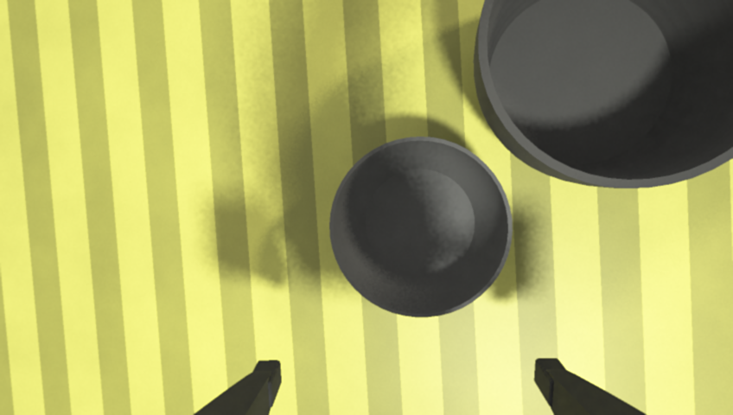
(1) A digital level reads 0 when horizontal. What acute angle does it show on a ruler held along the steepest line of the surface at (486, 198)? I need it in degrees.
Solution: 60
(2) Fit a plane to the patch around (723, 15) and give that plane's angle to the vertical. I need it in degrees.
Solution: 7
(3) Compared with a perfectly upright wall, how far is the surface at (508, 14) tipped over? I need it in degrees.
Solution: 16
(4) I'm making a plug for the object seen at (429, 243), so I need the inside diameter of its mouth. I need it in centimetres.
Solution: 8.0
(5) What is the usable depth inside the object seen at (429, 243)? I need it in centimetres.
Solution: 2.7
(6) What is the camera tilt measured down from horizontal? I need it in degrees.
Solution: 81
